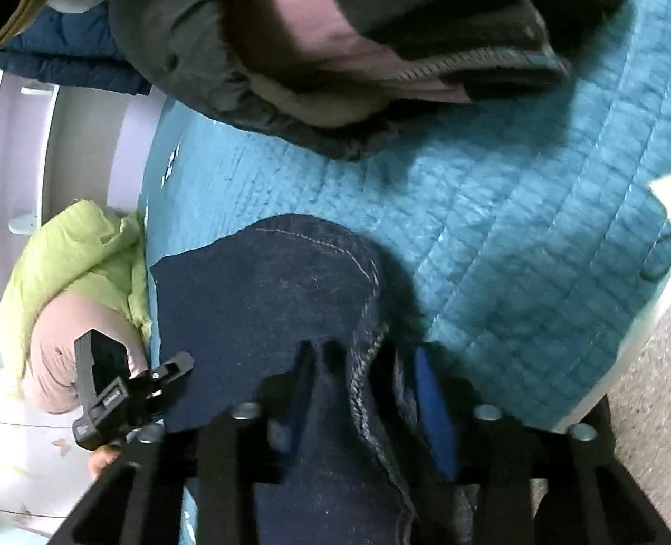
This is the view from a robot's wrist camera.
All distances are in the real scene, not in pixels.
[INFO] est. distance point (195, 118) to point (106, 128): 0.68 m
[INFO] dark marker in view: Nope
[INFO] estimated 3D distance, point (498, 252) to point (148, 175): 1.08 m
